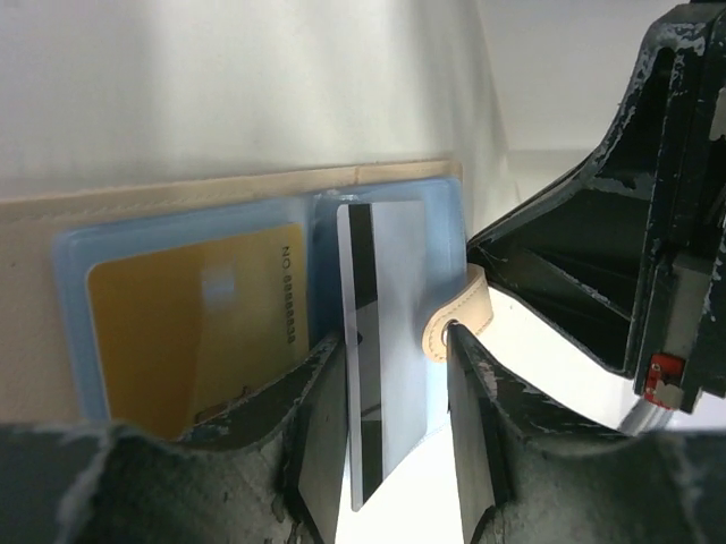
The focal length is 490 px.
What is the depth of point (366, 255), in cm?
14.3
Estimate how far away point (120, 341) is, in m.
0.10
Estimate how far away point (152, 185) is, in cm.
10.2
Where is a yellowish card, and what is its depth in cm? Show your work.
Pixel: (197, 305)
Edges: (100, 358), (305, 316)
Apparent span = sqrt((305 - 100)**2 + (358 - 316)**2) = 209 px
Real span ~ 5.0 cm
Depth = focal length * real span / apparent span = 490 * 5.0 / 209 = 11.7 cm
